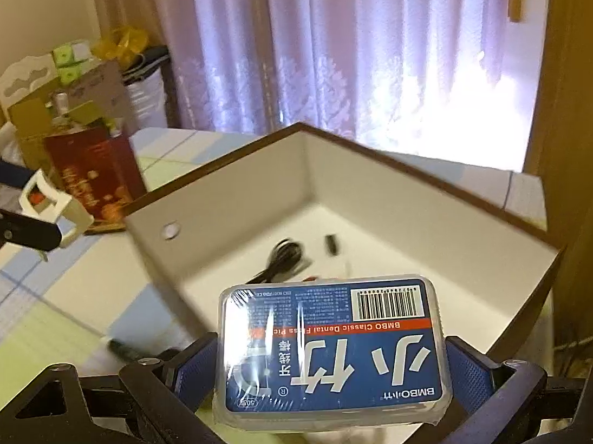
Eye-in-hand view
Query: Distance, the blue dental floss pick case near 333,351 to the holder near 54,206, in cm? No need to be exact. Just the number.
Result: 22
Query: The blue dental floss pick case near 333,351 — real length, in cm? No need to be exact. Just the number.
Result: 7
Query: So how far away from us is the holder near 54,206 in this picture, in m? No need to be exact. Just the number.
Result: 0.22
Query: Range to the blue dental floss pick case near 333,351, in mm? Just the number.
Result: 121
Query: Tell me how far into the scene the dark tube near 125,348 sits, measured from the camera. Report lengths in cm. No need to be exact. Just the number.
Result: 38
